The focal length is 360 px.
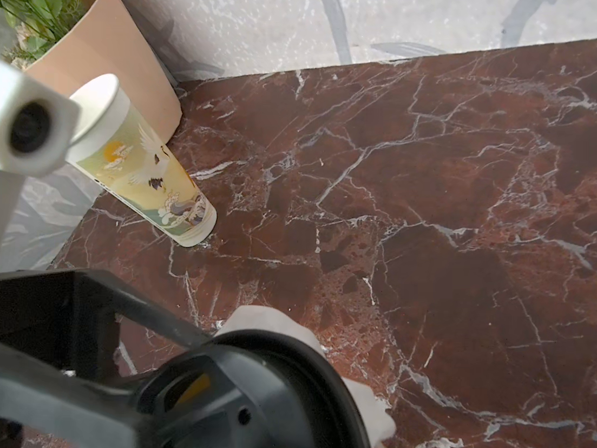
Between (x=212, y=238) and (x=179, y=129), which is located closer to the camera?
(x=212, y=238)

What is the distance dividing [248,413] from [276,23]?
21.59 inches

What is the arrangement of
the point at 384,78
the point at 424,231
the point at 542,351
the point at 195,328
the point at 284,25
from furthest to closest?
the point at 284,25 > the point at 384,78 > the point at 424,231 > the point at 542,351 > the point at 195,328

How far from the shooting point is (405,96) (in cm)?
42.8

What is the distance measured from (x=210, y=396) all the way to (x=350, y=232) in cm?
26.7

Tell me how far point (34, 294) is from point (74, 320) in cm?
2.9

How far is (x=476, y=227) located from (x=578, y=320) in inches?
3.77

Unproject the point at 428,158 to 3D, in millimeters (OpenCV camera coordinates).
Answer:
(128, -58, 365)

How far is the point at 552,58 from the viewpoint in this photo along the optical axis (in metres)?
0.367

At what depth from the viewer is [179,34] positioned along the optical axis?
651 mm

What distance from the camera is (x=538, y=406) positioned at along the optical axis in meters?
0.218

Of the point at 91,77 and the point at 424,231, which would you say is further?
the point at 91,77

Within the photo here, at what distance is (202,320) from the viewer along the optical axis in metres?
0.375

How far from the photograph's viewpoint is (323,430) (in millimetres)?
91

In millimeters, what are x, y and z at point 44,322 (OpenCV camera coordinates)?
(-112, 41, 158)

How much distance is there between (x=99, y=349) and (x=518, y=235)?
295 mm

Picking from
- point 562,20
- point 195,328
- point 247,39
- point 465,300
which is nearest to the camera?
point 195,328

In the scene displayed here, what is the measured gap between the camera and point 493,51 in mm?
406

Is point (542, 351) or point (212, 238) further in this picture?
point (212, 238)

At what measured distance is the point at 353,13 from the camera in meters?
0.484

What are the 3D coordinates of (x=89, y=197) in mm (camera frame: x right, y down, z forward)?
(-378, -42, 673)

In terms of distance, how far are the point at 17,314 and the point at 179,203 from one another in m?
0.268

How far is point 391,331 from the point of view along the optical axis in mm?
283
